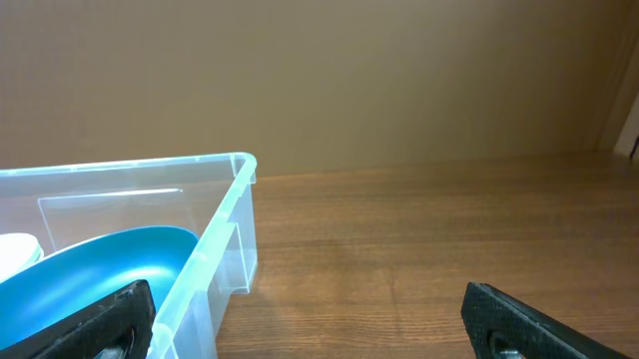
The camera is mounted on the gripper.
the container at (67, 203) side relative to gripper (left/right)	Left.
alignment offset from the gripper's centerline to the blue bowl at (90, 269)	Left by 240 millimeters and down by 157 millimeters.
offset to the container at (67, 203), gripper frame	Left by 317 millimeters, down by 126 millimeters and forward by 281 millimeters.
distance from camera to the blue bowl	338 millimeters.
